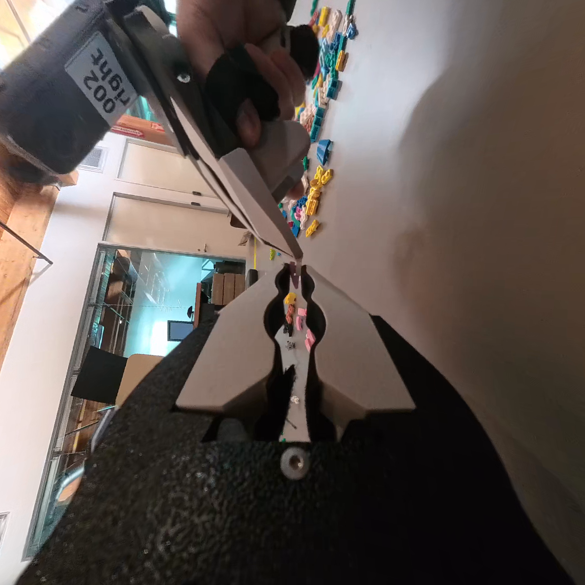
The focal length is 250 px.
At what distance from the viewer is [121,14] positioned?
0.123 m

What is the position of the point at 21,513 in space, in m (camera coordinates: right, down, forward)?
(-2.918, 2.380, 2.650)

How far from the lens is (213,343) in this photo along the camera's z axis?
8.3cm

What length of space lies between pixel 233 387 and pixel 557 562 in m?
0.070

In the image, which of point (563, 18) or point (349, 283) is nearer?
point (563, 18)

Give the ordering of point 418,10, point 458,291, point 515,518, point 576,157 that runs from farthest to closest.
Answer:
point 418,10 > point 458,291 > point 576,157 > point 515,518

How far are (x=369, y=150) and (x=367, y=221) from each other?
56 mm

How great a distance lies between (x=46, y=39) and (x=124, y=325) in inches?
168.64

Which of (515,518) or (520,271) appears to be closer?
(515,518)

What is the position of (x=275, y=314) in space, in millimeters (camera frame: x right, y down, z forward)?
(-7, 9, 102)

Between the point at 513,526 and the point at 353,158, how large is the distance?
0.230m

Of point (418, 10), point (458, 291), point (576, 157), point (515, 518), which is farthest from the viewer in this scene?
point (418, 10)

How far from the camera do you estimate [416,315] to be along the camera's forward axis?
0.446 ft

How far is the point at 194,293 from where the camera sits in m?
4.083

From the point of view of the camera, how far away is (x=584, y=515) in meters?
0.072

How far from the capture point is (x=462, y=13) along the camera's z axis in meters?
0.122

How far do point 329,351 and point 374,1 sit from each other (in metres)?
0.283

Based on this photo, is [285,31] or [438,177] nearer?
[438,177]

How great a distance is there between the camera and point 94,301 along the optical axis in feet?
11.721

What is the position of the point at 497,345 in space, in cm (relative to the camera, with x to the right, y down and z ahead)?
(8.1, 2.1, 9.7)

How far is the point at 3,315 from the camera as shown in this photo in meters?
3.042

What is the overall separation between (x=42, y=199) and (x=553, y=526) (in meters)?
5.321

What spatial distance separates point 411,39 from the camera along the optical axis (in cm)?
15.5
